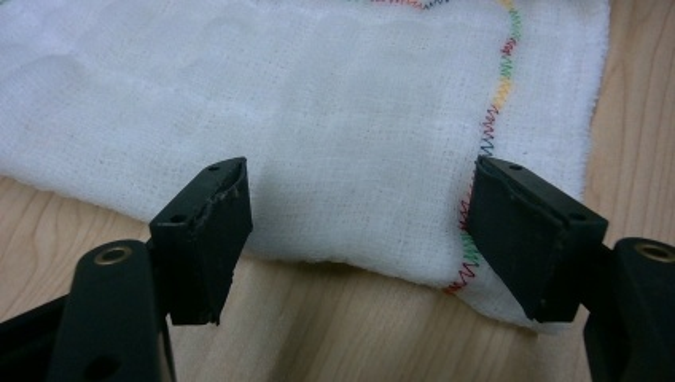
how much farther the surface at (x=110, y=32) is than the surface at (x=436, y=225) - 1.6 inches
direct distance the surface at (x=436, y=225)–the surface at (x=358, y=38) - 2.8 inches
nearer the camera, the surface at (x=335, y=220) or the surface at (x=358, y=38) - the surface at (x=335, y=220)
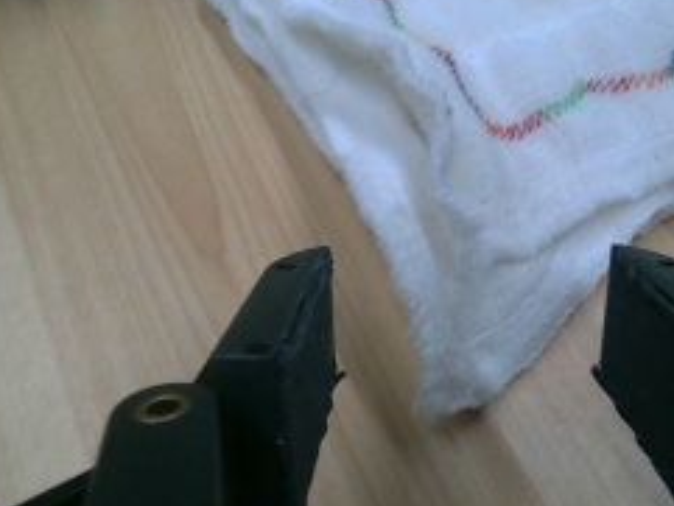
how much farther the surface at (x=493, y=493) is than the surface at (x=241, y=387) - 1.9 inches
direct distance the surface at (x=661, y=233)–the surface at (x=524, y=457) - 2.8 inches
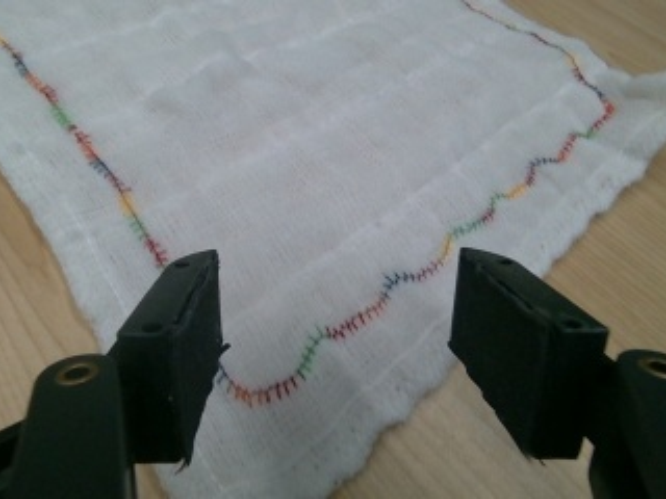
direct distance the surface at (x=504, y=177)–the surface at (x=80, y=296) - 6.6 inches
